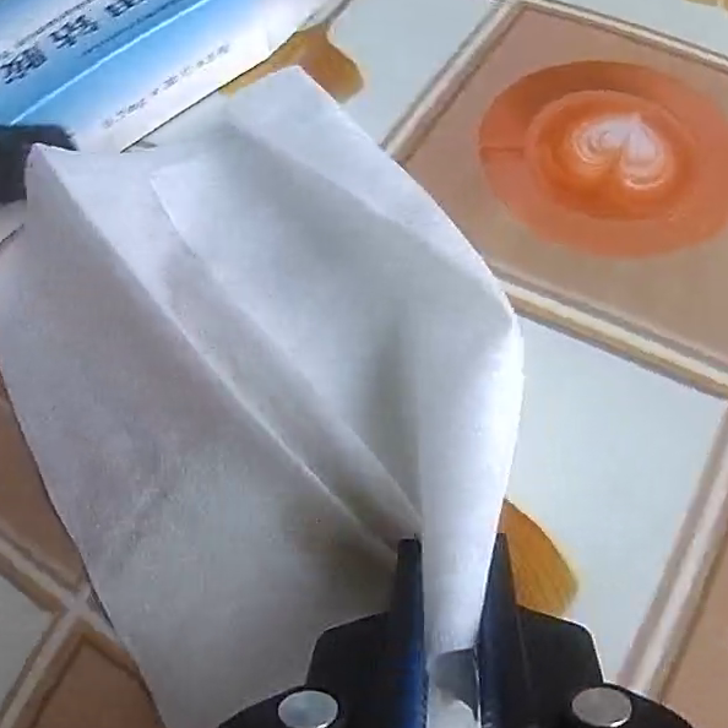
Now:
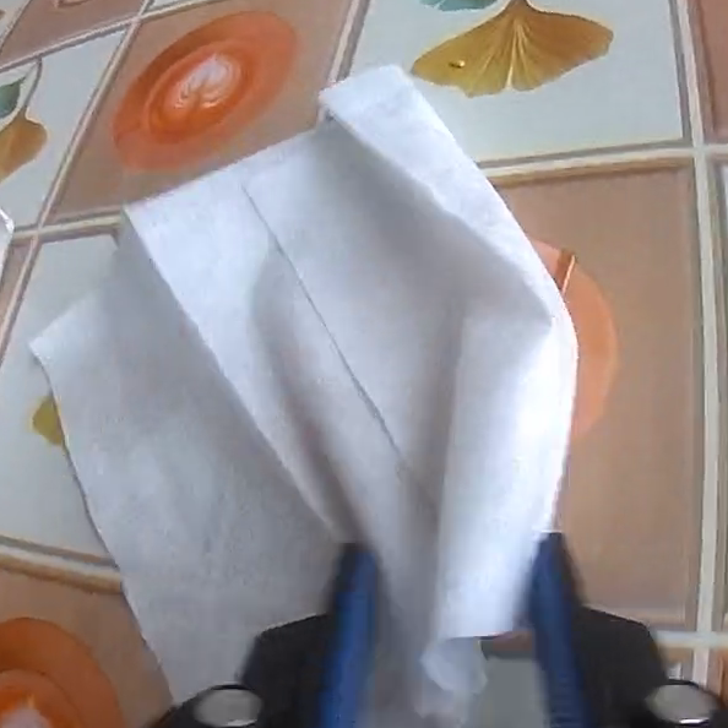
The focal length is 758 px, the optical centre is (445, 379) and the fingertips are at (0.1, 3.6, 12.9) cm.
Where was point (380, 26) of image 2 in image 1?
out of view
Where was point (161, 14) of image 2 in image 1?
[552, 10]
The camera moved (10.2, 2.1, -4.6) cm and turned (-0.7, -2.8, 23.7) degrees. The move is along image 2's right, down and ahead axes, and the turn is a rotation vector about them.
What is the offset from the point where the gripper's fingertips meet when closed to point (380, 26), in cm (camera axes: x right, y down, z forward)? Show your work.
In image 1: out of view, so can't triangulate
Estimated depth ≈ 20.5 cm
Right of the camera ≈ -1.9 cm
Down from the camera ≈ -10.4 cm
Offset = (right, down, depth) - fingertips = (-1.9, -10.4, 20.5) - (0.1, 3.6, 12.9) = (-2.0, -14.0, 7.6) cm
Is that point where the fingertips would close? no
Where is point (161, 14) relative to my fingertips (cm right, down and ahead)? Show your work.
In image 1: (552, 10)
Lens distortion: too large to triangulate
Estimated depth ≈ 24.9 cm
Right of the camera ≈ -10.8 cm
Down from the camera ≈ -13.9 cm
Offset = (right, down, depth) - fingertips = (-10.8, -13.9, 24.9) - (0.1, 3.6, 12.9) = (-10.9, -17.5, 12.0) cm
Is that point where the fingertips would close? no
